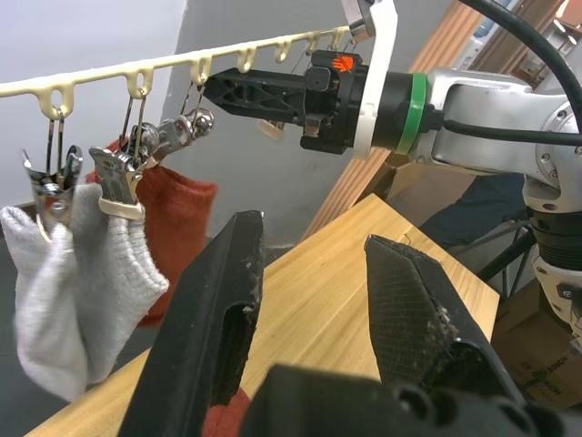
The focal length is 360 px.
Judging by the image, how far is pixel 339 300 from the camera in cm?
47.0

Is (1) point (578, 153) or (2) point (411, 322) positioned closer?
(2) point (411, 322)

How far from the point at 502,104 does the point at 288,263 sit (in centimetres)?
36.4

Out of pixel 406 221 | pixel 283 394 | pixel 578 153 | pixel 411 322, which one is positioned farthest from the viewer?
pixel 406 221

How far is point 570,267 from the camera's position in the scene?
0.231 metres

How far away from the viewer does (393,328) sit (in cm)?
7.8

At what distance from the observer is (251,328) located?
65 millimetres

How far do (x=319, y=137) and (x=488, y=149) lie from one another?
9.5 cm

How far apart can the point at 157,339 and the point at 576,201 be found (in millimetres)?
227

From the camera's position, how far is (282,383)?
0.049 metres

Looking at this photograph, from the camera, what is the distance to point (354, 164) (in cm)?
58.8

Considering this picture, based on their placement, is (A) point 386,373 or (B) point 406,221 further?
(B) point 406,221

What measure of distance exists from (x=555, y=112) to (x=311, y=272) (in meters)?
0.364

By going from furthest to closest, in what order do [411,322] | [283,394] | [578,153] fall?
[578,153] > [411,322] > [283,394]

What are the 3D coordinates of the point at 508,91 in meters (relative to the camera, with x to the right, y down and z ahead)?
(0.115, -0.067, 0.186)

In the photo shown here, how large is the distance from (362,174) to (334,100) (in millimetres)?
383

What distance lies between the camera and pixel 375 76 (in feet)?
0.633

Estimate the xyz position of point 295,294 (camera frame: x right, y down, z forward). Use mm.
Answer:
(6, 98, 467)

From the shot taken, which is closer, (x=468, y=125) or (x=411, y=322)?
(x=411, y=322)

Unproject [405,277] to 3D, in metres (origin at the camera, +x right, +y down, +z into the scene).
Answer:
(0.025, 0.013, 0.077)

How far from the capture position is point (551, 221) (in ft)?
0.717

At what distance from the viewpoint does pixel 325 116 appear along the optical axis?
0.671 feet

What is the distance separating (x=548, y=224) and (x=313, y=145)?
0.510ft
